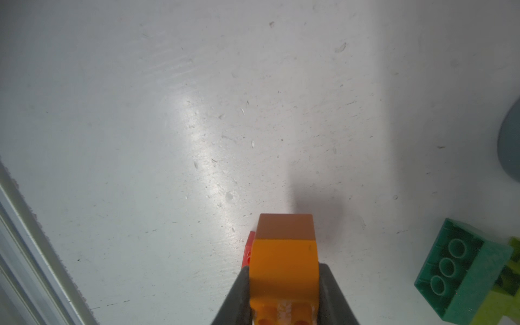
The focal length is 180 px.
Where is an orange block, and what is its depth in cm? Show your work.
Position in the image: (284, 271)
Edges: (249, 269), (318, 269)
Size in the image = 318 - 249 = 69 px
True size ≈ 3.1 cm
Distance from the camera = focal length * true size / size in the image = 180 * 3.1 / 69 = 8.1 cm
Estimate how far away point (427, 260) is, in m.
0.15
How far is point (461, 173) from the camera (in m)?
0.14
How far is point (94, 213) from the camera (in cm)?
15.5
